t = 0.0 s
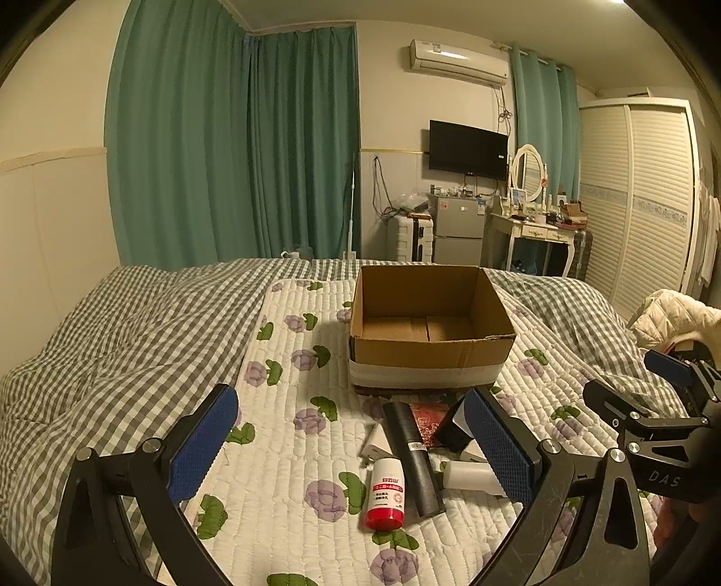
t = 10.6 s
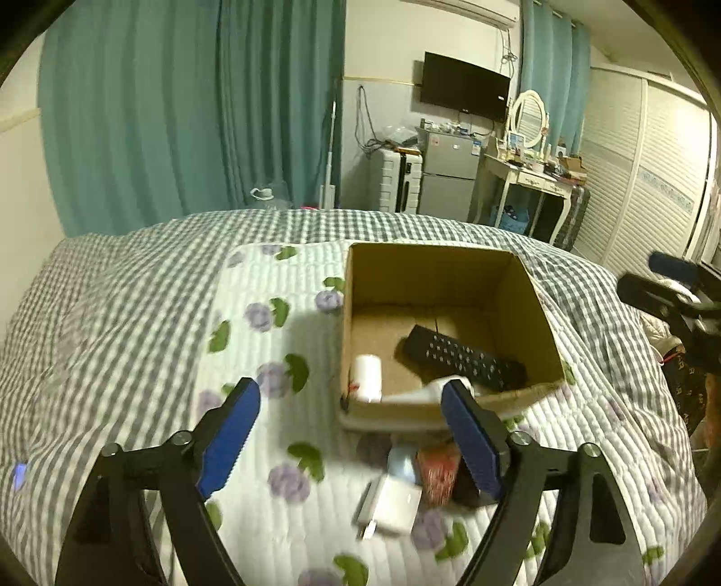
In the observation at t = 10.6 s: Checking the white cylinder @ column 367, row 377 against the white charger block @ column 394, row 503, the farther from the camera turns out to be the white cylinder.
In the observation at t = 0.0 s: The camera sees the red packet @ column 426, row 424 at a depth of 0.313 m.
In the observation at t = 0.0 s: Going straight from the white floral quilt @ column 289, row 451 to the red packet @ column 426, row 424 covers 0.167 m.
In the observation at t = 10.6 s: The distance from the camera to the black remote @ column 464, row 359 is 0.292 m.
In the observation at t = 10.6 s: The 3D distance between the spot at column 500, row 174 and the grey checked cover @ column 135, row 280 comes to 2.075 m.
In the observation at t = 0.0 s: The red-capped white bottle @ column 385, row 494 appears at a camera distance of 0.215 m.
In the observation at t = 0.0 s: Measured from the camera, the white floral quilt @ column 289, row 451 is 0.274 m away.
